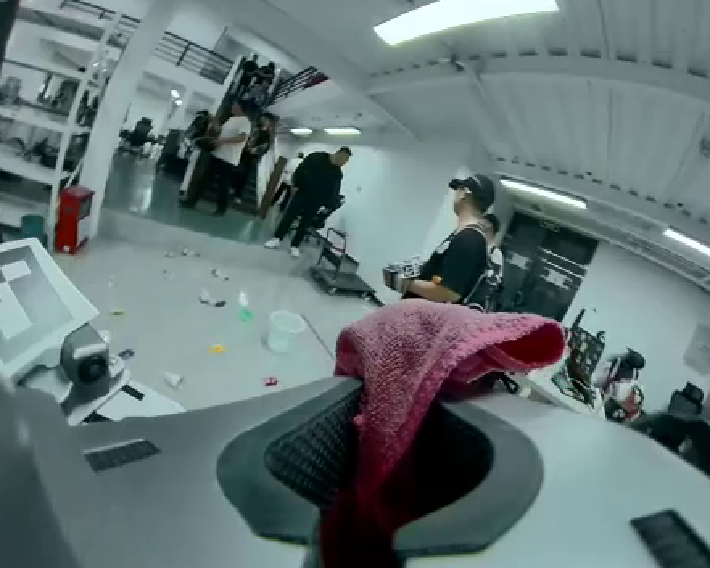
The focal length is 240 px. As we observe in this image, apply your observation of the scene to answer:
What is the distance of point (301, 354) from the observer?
6.633 feet

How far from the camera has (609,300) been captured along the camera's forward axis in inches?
112.03

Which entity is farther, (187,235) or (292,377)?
(187,235)

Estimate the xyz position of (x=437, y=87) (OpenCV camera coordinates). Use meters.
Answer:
(0.896, -2.232, 2.163)

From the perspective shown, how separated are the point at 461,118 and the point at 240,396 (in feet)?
12.234

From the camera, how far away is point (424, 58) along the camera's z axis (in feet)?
5.792

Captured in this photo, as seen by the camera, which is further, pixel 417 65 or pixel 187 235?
pixel 187 235

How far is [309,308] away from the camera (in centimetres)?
284.8

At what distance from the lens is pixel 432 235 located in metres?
3.344

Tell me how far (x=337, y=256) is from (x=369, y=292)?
2.860 feet

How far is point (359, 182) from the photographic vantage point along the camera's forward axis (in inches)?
178.50

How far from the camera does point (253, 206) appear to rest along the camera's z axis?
15.914ft

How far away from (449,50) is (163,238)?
354.8 centimetres

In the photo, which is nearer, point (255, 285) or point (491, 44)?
point (491, 44)

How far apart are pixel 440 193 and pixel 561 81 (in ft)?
7.330

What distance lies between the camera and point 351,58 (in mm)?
2253

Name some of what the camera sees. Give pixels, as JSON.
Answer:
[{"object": "cloth", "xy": [412, 362]}]

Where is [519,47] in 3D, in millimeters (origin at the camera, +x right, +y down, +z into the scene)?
(1197, -1761, 1082)
